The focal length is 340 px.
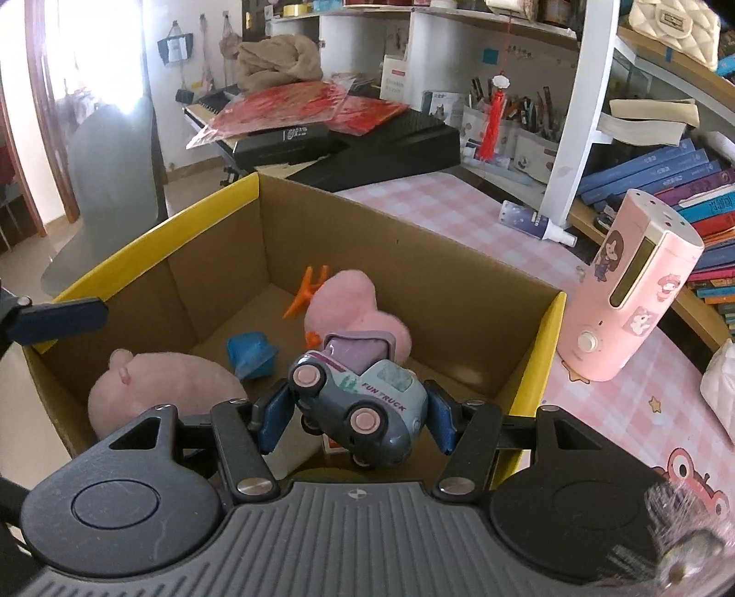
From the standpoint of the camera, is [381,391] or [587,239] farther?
[587,239]

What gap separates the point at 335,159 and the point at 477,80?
1.362 ft

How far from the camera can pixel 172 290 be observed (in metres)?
0.225

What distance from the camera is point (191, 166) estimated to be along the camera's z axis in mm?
2181

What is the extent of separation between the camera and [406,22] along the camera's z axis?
0.774m

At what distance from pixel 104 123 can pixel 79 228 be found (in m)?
0.428

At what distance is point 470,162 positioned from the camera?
58.5cm

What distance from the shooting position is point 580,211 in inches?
16.60

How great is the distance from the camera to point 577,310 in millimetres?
261

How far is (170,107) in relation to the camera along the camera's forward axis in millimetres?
1808

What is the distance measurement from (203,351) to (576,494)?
28.4 centimetres

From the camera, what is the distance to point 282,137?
507mm

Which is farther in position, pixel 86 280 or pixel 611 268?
pixel 611 268

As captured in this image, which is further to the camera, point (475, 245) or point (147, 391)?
point (475, 245)

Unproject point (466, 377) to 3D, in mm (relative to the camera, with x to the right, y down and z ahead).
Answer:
(84, 55, 251)

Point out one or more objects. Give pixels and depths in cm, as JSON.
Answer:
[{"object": "small spray bottle", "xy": [533, 223], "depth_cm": 41.5}, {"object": "pink dispenser", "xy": [630, 294], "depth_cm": 19.8}, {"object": "pink axolotl plush", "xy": [345, 299], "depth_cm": 22.4}, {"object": "pink pig plush", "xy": [161, 391], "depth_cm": 14.5}, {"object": "grey chair", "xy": [115, 184], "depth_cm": 85.6}, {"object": "grey-blue toy truck", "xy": [363, 404], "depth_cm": 11.1}]

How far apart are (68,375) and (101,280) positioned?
0.070 meters

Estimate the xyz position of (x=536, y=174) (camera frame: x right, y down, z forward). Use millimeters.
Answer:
(348, -253, 563)
